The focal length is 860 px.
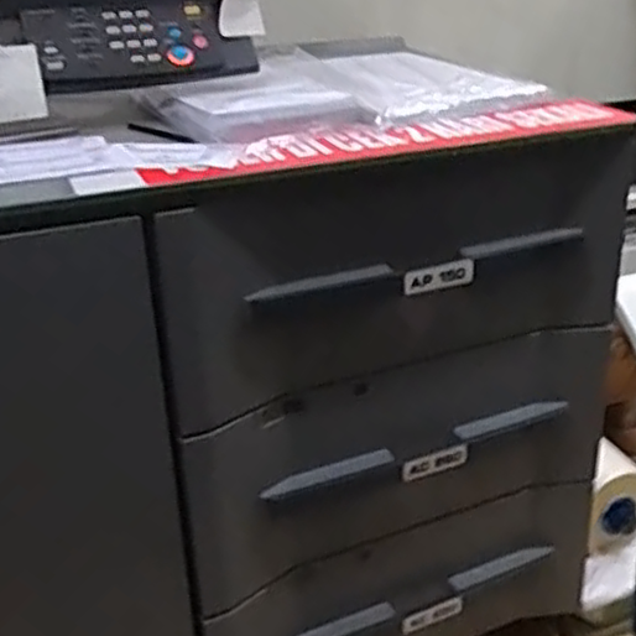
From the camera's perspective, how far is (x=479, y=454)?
135.4 centimetres

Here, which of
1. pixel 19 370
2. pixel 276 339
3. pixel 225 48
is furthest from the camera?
pixel 225 48

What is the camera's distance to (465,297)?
1.256m

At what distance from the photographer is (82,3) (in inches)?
45.93

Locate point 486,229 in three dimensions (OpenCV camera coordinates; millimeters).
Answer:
(246, -128, 1218)

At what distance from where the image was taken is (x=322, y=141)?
1114mm

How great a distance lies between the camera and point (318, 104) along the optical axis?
1188 mm

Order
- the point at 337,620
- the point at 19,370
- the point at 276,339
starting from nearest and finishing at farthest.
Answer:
the point at 19,370
the point at 276,339
the point at 337,620

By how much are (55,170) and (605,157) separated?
767mm

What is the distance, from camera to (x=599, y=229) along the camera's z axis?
1.303m

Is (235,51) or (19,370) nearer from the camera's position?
(19,370)

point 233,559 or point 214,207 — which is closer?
point 214,207

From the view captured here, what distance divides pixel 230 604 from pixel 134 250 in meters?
0.584

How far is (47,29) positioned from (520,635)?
1.374 metres

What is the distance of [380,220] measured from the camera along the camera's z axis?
110.9 centimetres

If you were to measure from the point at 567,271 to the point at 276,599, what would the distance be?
2.205 ft

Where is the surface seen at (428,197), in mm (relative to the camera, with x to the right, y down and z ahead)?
(149, -161, 1129)

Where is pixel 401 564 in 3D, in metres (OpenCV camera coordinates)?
(0.139, 0.402, 1.406)

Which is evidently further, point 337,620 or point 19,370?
point 337,620

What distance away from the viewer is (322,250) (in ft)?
3.559

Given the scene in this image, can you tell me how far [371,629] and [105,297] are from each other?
774 millimetres

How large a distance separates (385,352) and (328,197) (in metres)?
0.288

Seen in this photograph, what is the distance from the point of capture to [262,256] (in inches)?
40.87
